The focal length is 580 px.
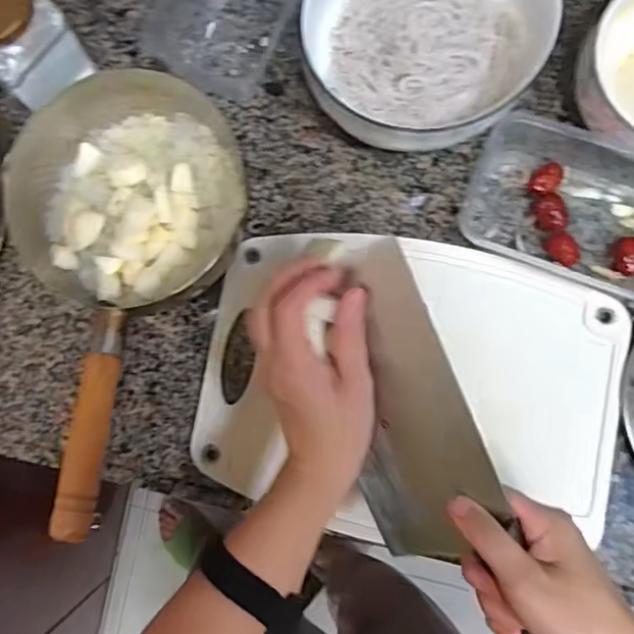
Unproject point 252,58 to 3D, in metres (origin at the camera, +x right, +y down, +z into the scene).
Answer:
(-0.068, -0.249, 0.560)

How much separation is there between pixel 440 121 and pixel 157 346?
12.28 inches

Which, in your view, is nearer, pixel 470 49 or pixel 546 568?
pixel 546 568

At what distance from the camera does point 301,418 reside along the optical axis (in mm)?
367

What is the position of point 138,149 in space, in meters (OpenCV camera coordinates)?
(-0.170, -0.156, 0.519)

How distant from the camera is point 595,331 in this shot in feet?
1.732

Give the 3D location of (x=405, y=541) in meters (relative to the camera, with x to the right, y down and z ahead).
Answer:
(0.057, 0.157, 0.412)

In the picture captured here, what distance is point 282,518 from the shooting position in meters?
0.365

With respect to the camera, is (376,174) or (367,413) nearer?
(367,413)

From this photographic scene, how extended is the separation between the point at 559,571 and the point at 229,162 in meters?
0.394

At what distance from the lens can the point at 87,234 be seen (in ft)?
1.677

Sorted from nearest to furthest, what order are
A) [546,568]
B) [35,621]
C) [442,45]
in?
[546,568] → [442,45] → [35,621]

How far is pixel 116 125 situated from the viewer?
20.71 inches

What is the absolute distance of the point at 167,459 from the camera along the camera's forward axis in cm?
50.6

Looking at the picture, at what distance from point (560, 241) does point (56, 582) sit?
3.811 feet

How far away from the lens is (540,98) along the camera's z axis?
566 millimetres

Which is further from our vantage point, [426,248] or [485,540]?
[426,248]

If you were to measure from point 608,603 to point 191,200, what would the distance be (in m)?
0.418

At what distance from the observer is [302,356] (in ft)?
1.187

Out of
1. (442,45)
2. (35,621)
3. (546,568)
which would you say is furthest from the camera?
(35,621)

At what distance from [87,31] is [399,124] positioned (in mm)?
331

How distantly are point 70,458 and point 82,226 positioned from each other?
0.216m

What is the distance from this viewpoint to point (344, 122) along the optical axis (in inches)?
19.27
